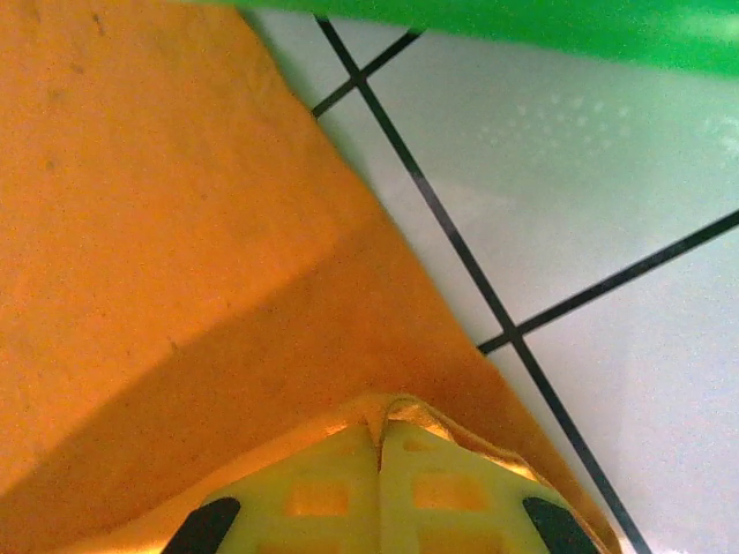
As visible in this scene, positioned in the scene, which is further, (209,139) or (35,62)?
(35,62)

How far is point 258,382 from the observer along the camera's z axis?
0.577 feet

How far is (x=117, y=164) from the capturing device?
19.5 centimetres

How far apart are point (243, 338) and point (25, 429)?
0.444 ft

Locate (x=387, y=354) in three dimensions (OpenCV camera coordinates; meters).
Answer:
(0.006, 0.025, 0.158)

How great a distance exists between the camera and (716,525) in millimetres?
130

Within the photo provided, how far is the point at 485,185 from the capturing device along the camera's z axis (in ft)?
0.474

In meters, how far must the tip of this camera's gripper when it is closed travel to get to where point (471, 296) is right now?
0.070

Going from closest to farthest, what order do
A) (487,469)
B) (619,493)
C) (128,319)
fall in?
(487,469), (619,493), (128,319)

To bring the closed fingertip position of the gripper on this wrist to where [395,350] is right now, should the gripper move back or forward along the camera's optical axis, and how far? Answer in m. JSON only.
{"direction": "forward", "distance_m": 0.064}

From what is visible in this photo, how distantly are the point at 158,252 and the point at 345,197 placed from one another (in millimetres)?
87

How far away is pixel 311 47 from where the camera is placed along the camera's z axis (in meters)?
0.161

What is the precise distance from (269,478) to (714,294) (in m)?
0.128

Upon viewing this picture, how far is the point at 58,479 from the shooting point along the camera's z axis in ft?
0.703

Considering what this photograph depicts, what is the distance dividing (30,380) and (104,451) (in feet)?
0.179

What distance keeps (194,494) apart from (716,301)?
195 millimetres

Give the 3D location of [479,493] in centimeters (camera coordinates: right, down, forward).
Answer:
(1.6, 3.1, 6.7)

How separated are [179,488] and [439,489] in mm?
160

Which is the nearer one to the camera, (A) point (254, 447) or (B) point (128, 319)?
(A) point (254, 447)

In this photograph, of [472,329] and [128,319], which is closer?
[472,329]

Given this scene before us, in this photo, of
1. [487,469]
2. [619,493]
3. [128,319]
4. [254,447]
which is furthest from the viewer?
[128,319]

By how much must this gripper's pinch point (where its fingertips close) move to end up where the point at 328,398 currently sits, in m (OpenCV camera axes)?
(-0.017, 0.008, 0.073)

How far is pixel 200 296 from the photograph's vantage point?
185 millimetres

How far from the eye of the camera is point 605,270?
13.5 cm

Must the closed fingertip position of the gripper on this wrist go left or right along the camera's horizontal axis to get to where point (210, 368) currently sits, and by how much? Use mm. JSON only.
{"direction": "left", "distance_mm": 66}

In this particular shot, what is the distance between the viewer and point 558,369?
0.141 m

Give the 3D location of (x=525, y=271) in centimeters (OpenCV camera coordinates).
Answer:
(4.9, -0.3, 14.2)
